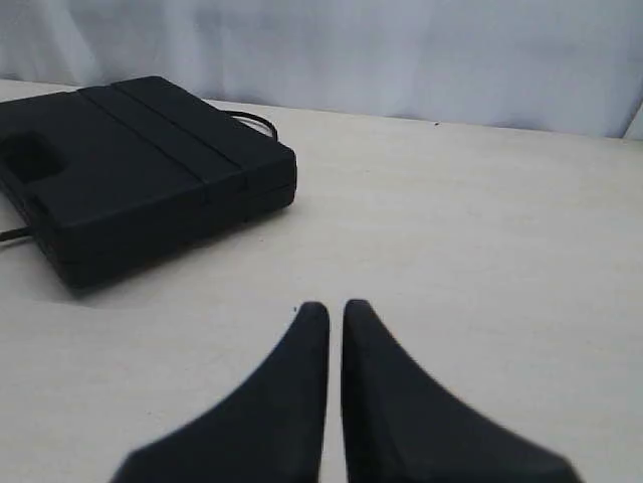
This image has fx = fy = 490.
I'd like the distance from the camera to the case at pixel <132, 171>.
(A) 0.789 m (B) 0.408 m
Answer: (B)
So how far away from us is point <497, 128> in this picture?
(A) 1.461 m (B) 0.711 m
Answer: (B)
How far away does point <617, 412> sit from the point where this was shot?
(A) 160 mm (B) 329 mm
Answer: (B)
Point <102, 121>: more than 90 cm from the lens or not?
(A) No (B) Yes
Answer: (A)
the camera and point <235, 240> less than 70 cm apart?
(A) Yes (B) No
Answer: (A)
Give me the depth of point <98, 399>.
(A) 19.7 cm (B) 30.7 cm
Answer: (B)
